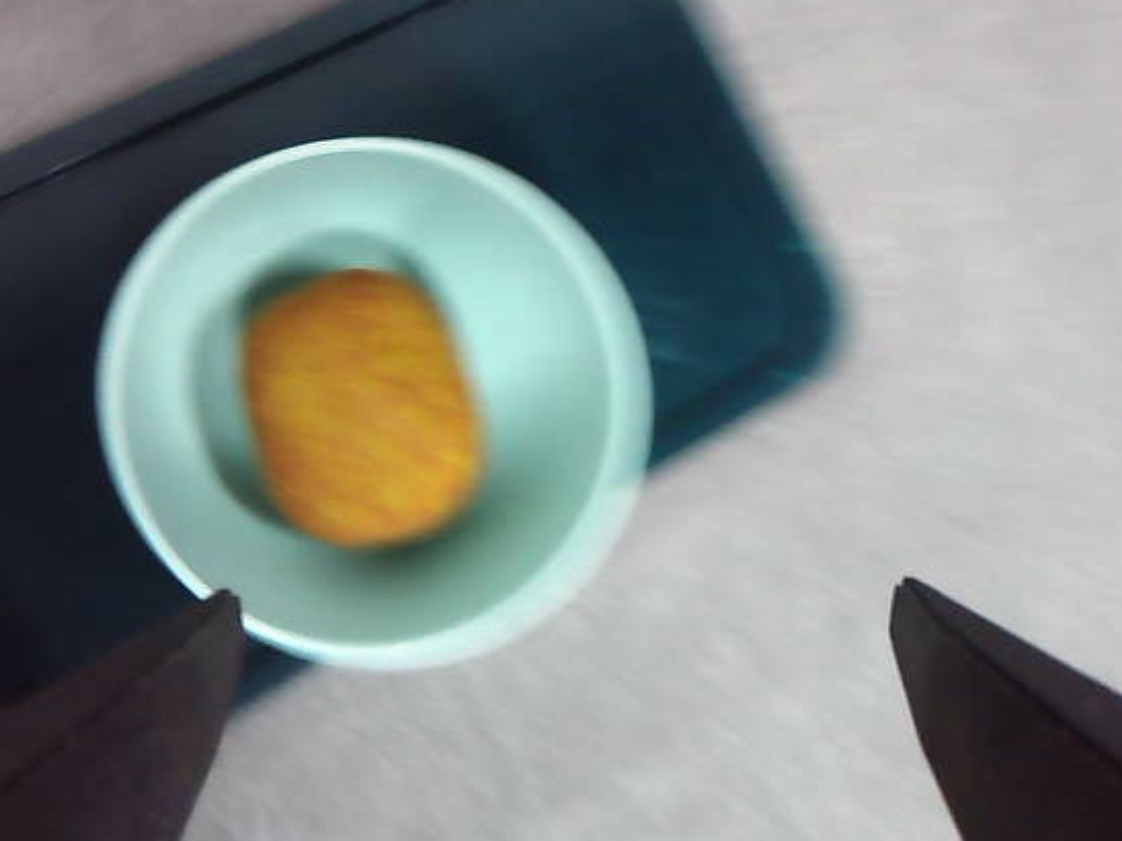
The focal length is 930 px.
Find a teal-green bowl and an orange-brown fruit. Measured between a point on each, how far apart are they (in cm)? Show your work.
Teal-green bowl: pixel (577, 304), depth ≈ 23.2 cm
Orange-brown fruit: pixel (362, 407), depth ≈ 22.6 cm
Difference in the image plane ≈ 5.8 cm
Depth difference = 23.2 − 22.6 = 0.6 cm
Distance = √(difference in the image plane² + depth difference²) = √(5.8² + 0.6²) = 5.8 cm
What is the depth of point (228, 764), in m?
0.26
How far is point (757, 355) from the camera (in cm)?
29.1
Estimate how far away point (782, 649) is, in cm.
29.2
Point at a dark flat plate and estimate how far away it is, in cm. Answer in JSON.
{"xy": [679, 140], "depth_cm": 28.9}
